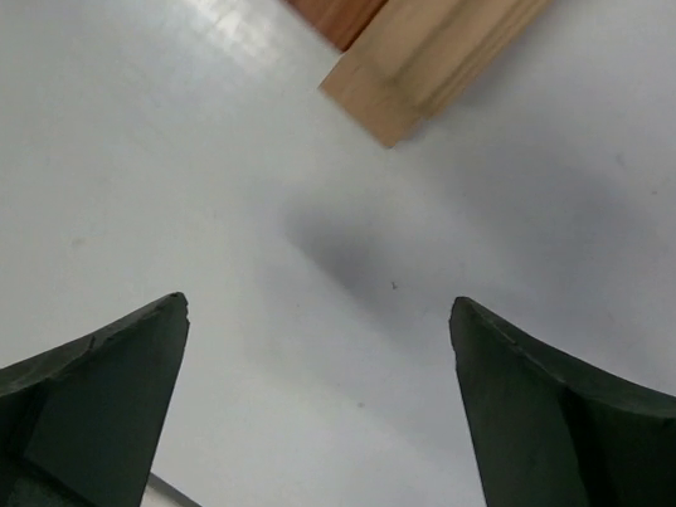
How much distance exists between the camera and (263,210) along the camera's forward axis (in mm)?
191

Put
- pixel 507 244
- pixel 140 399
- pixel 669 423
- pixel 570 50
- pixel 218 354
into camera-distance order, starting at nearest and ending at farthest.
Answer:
pixel 669 423
pixel 140 399
pixel 570 50
pixel 507 244
pixel 218 354

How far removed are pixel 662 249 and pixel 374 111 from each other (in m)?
0.113

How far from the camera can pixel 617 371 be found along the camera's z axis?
0.656ft

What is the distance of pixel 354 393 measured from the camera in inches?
9.06

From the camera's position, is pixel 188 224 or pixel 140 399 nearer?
pixel 140 399

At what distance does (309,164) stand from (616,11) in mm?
105

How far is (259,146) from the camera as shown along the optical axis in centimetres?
17.9

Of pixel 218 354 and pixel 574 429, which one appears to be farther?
pixel 218 354

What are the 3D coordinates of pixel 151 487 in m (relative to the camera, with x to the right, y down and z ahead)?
(-0.111, 0.139, 0.294)

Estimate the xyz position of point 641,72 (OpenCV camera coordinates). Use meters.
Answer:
(0.091, -0.054, 0.147)

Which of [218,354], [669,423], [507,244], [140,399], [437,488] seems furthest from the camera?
[437,488]

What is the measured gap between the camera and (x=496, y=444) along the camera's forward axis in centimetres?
10.7

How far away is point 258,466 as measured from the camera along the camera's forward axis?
0.268 metres

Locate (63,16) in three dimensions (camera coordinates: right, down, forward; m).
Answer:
(-0.095, -0.082, 0.167)

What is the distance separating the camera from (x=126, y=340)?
0.357ft

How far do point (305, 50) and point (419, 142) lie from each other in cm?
4.9

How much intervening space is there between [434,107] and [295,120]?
0.056m

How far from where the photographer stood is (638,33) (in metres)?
0.142

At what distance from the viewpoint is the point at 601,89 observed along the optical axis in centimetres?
15.1

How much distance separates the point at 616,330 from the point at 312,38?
0.156 metres

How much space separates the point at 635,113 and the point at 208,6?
140mm
